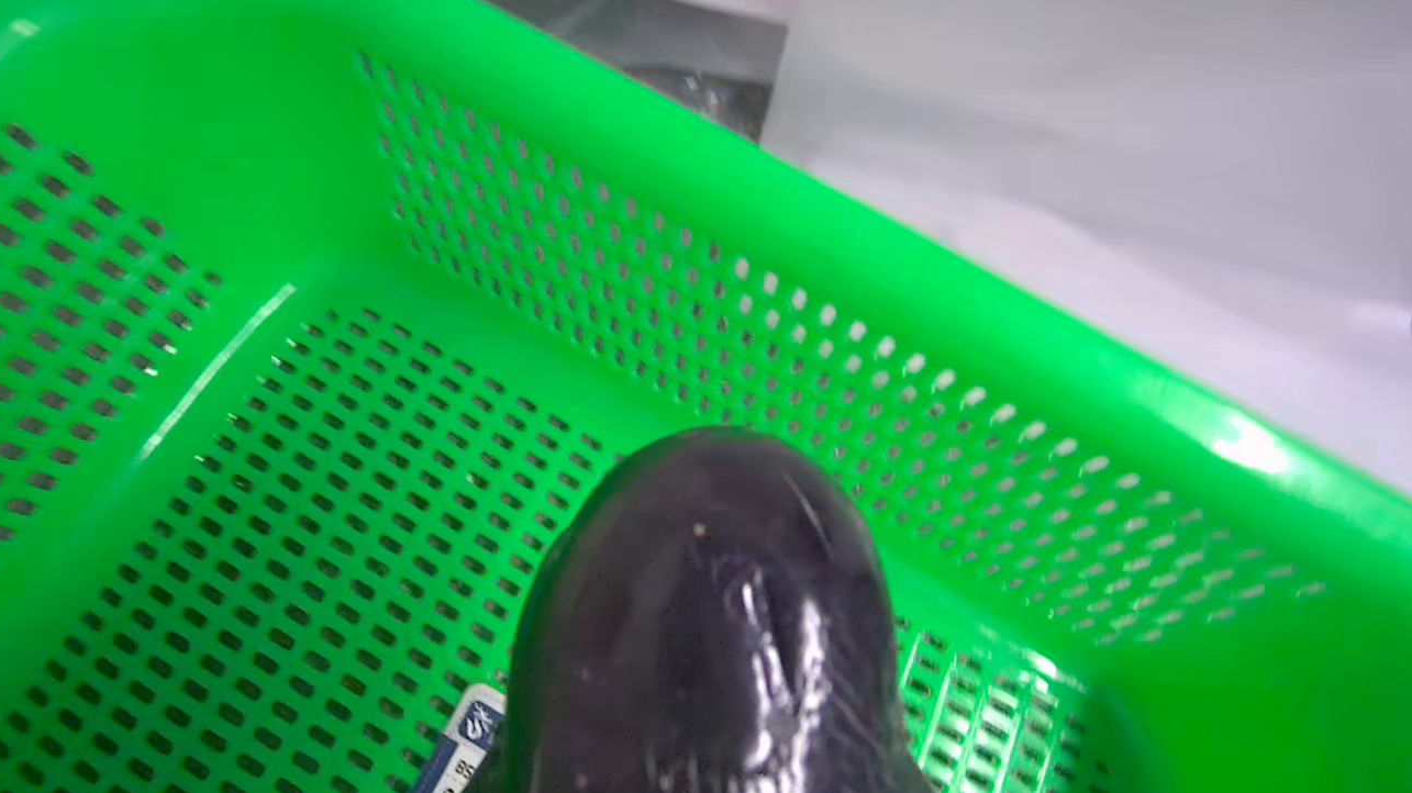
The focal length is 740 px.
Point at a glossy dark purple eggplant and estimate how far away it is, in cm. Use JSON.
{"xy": [704, 745], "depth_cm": 6.1}
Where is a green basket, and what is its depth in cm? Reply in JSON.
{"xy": [155, 360], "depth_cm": 21.5}
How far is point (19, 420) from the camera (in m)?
0.191
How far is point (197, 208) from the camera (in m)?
0.211
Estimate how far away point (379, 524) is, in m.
0.217
